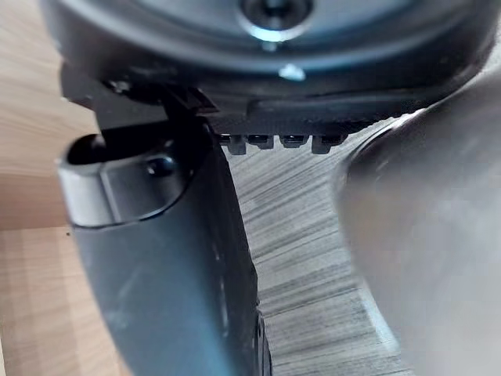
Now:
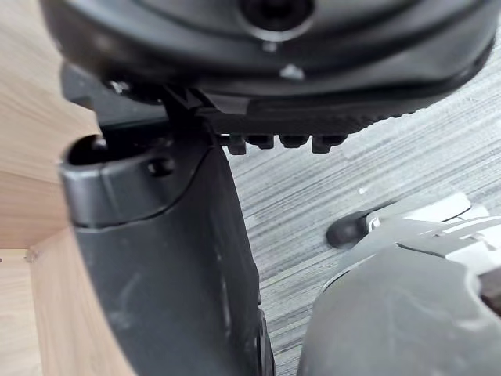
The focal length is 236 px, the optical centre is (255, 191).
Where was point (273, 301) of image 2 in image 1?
[270, 273]
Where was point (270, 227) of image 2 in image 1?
[267, 210]
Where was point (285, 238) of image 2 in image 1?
[280, 220]
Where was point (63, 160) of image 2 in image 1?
on the gripper
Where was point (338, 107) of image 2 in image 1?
on the gripper
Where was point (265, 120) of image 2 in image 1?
on the gripper
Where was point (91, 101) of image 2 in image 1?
on the gripper
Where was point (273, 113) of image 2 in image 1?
on the gripper
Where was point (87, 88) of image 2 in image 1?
on the gripper
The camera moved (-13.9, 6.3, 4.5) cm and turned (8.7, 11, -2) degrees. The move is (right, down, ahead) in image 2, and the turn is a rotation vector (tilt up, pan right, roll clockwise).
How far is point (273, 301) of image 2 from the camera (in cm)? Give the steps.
Match in image 1: (270, 273)
Lens distortion: small
Without the rotation = (270, 273) rotated by (-8.7, -11, 2) degrees = (220, 316)
Parallax in x = 220 - 273 = -53 px
Pixels from centre = 220 - 255 = -35 px
Depth = (focal length * move right - pixels from centre * move ahead) / parallax = (236 * (-13.9) - (-35) * 4.5) / (-53) = (-3280.4 - (-157.5)) / (-53) = -3122.9 / (-53) = 58.9 cm
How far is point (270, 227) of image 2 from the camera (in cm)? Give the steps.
Match in image 1: (267, 210)
Lens distortion: small
Without the rotation = (267, 210) rotated by (-8.7, -11, 2) degrees = (220, 247)
Parallax in x = 220 - 270 = -50 px
Pixels from centre = 220 - 255 = -35 px
Depth = (focal length * move right - pixels from centre * move ahead) / parallax = (236 * (-13.9) - (-35) * 4.5) / (-50) = (-3280.4 - (-157.5)) / (-50) = -3122.9 / (-50) = 62.5 cm
